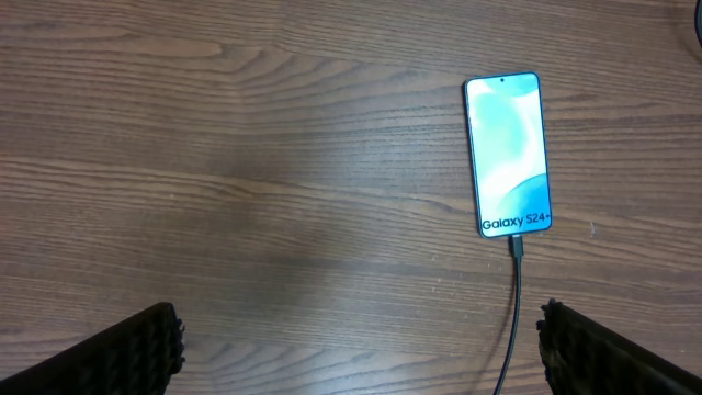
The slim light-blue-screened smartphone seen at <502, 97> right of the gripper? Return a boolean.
True
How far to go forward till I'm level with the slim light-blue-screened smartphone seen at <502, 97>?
Approximately 11.1 inches
